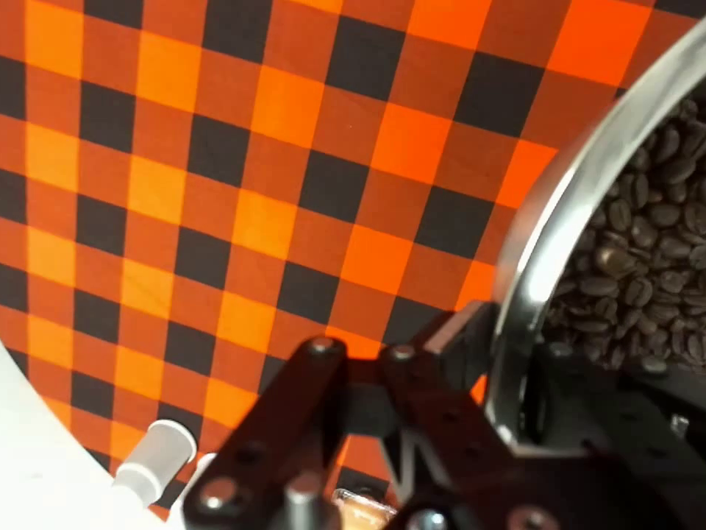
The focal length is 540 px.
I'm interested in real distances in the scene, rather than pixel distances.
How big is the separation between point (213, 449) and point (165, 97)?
0.29 m

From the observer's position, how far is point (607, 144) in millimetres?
125

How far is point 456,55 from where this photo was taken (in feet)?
1.02

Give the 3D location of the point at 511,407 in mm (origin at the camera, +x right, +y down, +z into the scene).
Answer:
(42, 38, 140)

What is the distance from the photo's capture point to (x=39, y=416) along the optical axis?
1368mm

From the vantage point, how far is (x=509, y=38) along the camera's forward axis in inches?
11.84

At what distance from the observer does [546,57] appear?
0.30 metres

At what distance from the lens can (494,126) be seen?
1.050ft

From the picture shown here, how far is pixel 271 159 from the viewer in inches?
14.41

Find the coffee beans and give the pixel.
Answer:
(685,235)

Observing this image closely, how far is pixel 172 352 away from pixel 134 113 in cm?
19.0

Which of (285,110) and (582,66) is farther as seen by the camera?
(285,110)

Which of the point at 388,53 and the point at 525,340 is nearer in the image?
the point at 525,340

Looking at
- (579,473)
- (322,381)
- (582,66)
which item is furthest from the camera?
(582,66)

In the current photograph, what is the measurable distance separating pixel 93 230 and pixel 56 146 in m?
0.07

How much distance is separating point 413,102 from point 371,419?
24.6cm

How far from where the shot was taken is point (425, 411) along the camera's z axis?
0.10m

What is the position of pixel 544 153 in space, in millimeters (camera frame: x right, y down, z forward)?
(115, -67, 318)
